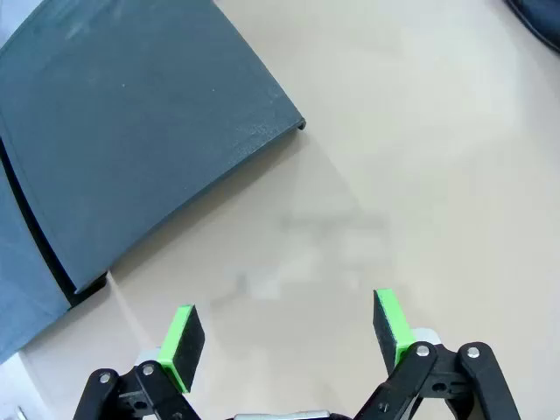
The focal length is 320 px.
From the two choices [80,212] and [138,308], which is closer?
[80,212]

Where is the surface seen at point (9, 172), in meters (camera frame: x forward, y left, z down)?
(0.203, 0.239, -0.037)

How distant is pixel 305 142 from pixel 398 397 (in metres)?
0.21

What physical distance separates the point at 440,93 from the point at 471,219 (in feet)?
0.36

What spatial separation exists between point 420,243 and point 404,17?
0.21 m

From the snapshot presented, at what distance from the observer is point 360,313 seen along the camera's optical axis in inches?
9.18

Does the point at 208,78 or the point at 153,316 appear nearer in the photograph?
the point at 208,78

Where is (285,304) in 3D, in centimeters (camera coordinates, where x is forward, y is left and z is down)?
(24.3, -0.3, 7.0)

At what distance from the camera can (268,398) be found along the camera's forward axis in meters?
0.24

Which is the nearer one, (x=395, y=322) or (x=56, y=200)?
(x=395, y=322)

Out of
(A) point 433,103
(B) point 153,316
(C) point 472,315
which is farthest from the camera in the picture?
(B) point 153,316

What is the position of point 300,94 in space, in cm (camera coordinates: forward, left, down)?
(25.7, -1.6, -10.4)

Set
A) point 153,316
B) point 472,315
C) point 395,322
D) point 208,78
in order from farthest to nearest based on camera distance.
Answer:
point 153,316 → point 472,315 → point 208,78 → point 395,322

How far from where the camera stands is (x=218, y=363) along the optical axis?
24.7 centimetres

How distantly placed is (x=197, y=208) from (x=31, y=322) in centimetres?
19.4

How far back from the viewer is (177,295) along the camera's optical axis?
0.848ft

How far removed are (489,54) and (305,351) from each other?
1.050 ft

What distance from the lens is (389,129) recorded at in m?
0.24

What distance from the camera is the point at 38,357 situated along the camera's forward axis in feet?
0.93

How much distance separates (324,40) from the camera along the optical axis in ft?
0.85

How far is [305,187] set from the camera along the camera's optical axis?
249 millimetres

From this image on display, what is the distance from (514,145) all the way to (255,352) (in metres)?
0.29

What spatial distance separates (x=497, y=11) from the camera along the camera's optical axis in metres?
0.23
